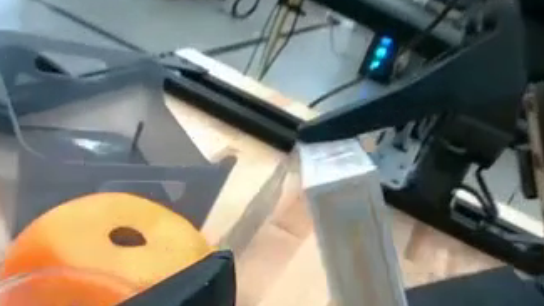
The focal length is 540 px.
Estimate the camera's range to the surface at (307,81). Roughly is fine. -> The estimated depth of the surface at (307,81) from the camera is 347 centimetres.
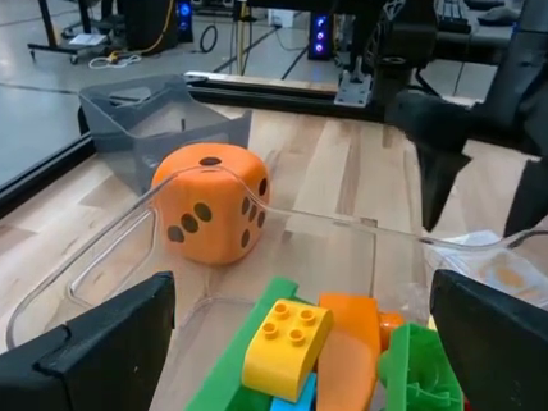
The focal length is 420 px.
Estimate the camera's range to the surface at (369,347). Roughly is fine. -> The estimated depth of the surface at (369,347) from the camera is 24 centimetres.
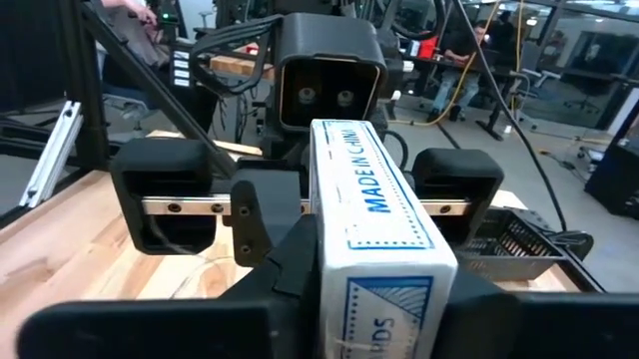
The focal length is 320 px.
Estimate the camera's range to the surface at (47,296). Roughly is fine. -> The estimated depth of the surface at (47,296) from the camera is 30 centimetres.
